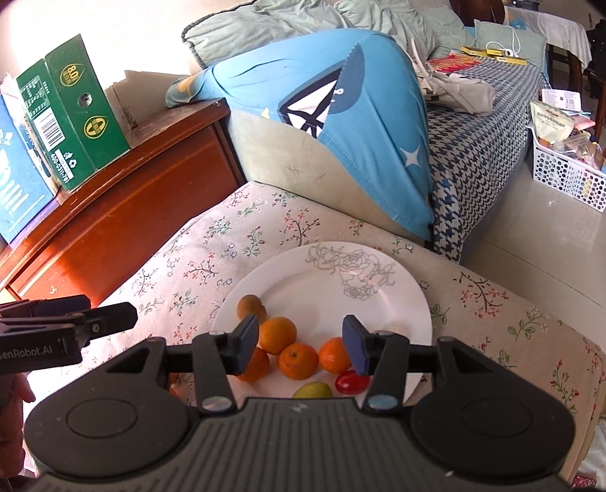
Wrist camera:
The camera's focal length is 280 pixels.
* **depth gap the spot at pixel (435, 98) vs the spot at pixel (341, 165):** 92 millimeters
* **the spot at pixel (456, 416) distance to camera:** 47 millimeters
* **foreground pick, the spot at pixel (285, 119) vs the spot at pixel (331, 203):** The spot at pixel (285, 119)
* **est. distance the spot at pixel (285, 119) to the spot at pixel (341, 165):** 88 millimeters
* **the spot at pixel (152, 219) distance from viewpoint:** 403 millimeters
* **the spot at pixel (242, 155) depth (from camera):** 454 millimeters
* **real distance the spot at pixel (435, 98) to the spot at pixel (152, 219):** 509 millimeters
